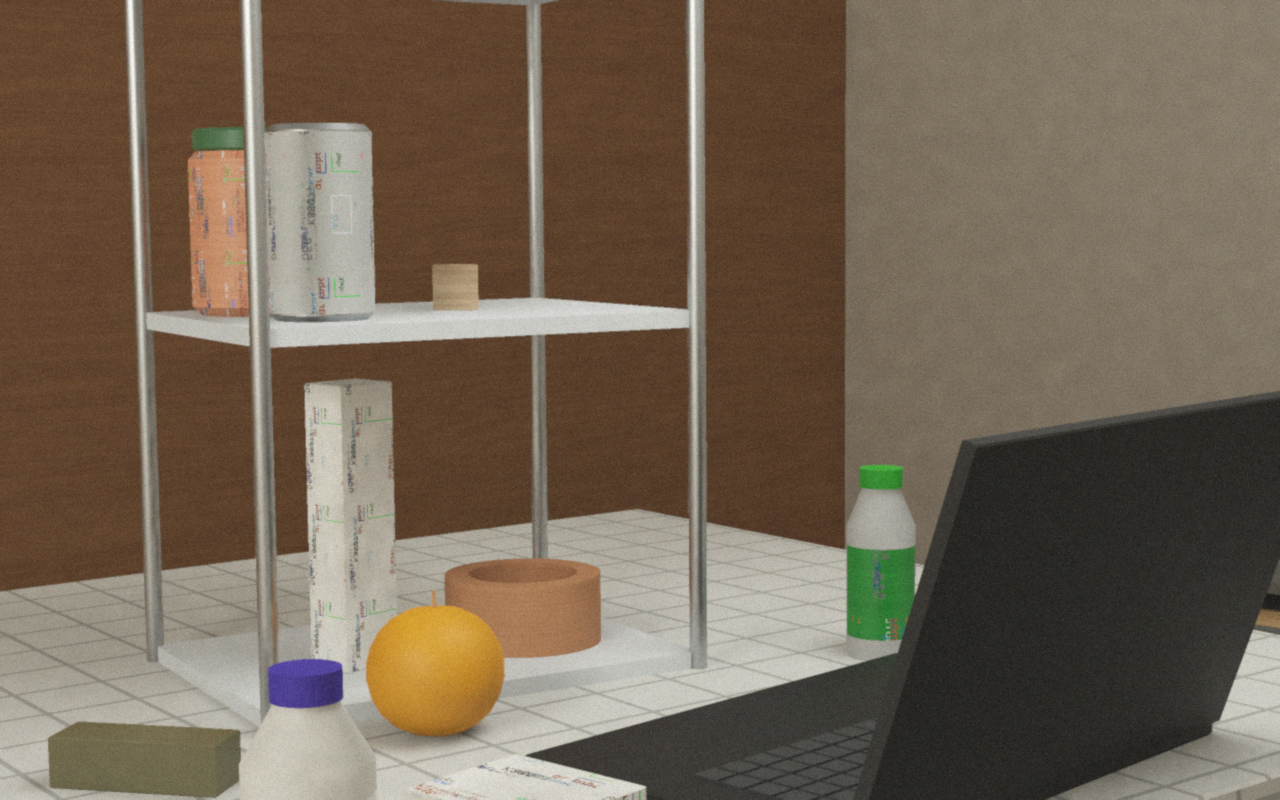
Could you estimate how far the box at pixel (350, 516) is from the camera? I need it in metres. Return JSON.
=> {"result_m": 1.25}
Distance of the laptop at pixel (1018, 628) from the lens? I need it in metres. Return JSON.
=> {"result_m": 0.92}
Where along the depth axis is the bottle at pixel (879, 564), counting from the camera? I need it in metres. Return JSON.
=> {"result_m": 1.32}
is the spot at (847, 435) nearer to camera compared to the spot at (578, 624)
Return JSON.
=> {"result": false}
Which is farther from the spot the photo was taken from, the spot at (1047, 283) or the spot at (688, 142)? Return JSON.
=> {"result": "spot at (1047, 283)"}
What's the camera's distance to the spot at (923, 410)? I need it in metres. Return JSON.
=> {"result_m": 5.25}
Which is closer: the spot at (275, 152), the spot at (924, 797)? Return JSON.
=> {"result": "spot at (924, 797)"}
